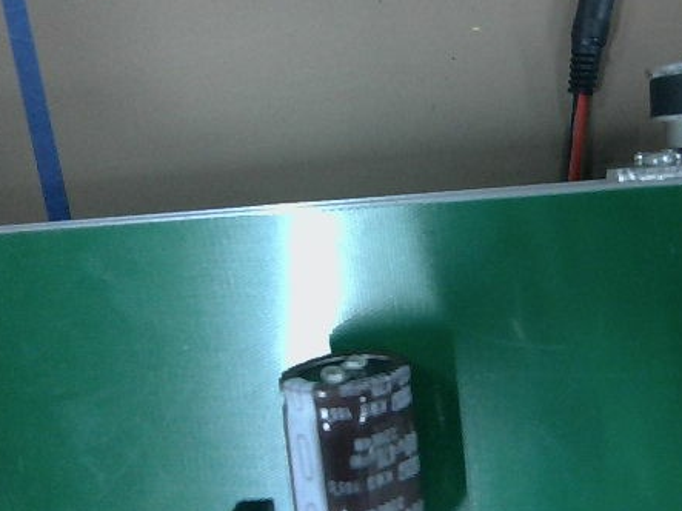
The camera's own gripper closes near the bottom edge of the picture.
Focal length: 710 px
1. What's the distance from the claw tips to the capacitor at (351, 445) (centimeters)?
3.4 cm from the fingertips.
